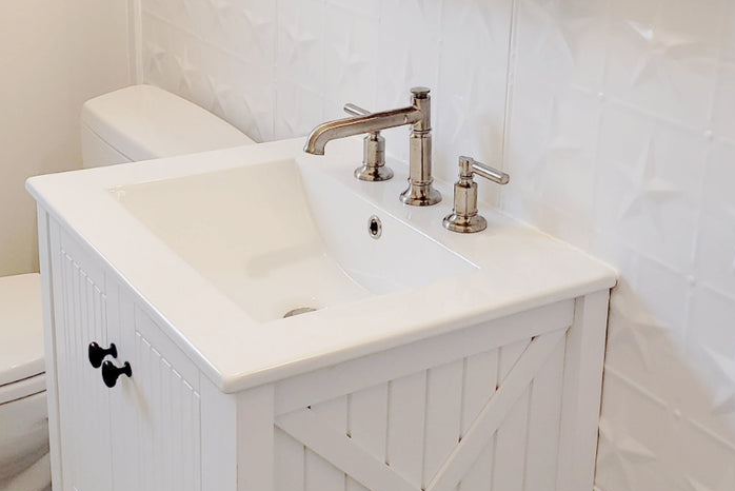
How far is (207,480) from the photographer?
3.78 feet

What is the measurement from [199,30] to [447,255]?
932 millimetres

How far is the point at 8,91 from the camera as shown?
2.24 metres

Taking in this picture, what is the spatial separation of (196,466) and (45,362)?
572 mm

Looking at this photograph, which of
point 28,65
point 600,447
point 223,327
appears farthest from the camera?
point 28,65

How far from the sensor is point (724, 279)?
3.65 ft

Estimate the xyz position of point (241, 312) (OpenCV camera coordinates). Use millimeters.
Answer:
(-126, 67, 1158)

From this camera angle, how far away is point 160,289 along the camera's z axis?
1.21 metres

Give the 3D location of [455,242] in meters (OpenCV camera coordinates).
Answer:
(0.10, 0.00, 1.33)

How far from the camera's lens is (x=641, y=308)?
1.23m

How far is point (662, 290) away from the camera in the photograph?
119 cm

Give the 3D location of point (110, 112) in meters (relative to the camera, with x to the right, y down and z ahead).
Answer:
(-0.47, -0.24, 2.08)

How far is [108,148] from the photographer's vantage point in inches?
80.6

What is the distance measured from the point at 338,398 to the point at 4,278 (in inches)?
46.2

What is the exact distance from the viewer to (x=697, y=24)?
1084 millimetres

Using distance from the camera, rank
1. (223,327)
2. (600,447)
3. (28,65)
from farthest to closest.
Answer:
(28,65)
(600,447)
(223,327)

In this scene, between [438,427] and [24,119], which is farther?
[24,119]

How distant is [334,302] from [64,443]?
1.53 ft

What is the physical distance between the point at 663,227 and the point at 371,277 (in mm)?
427

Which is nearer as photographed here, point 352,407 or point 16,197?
point 352,407

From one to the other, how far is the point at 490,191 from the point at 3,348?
898 millimetres

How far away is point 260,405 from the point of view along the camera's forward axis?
3.52ft

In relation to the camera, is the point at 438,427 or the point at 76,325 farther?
the point at 76,325
